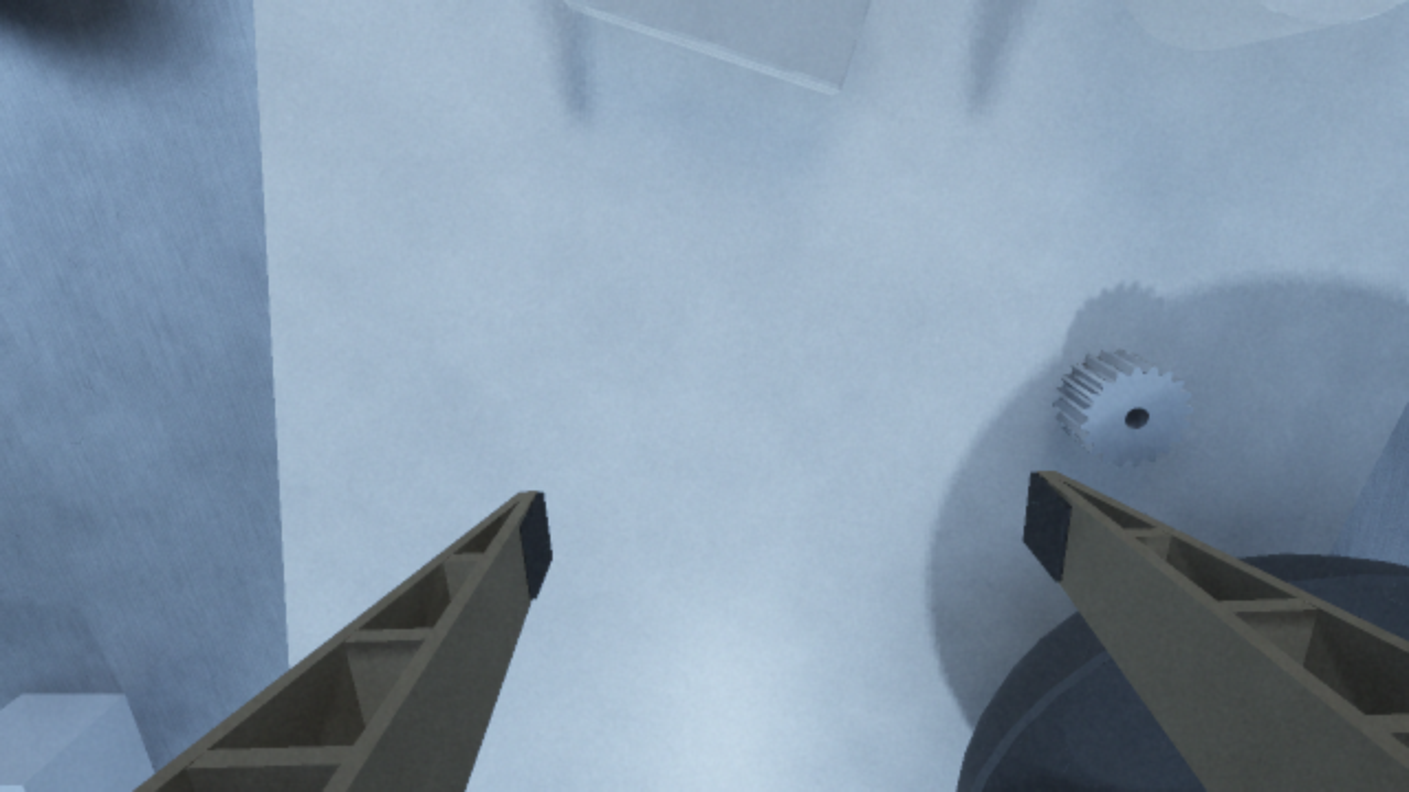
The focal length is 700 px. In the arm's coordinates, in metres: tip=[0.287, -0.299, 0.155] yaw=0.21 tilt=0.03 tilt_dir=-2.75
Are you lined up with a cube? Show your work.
Cube: pixel (71, 744)
Going straight down, the gripper lands at: (767, 391)
Offset right in the picture ≈ -0.246 m
Offset up in the picture ≈ -0.115 m
Picture right, in the arm's axes = (cos(yaw), sin(yaw)) = (cos(0.21), sin(0.21)) = (0.978, 0.208)
Picture up, in the arm's axes = (-sin(yaw), cos(yaw)) = (-0.208, 0.978)
Move = offset right × picture right + offset up × picture up = -0.246 × (0.978, 0.208) + (-0.115) × (-0.208, 0.978) = (-0.217, -0.164) m
New position = tip + move = (0.287, -0.299) + (-0.217, -0.164) = (0.070, -0.463) m
Length of the move = √((-0.217)² + (-0.164)²) = 0.272 m
Lined up (within 0.02 m)? 0.272 ≥ 0.02, so no
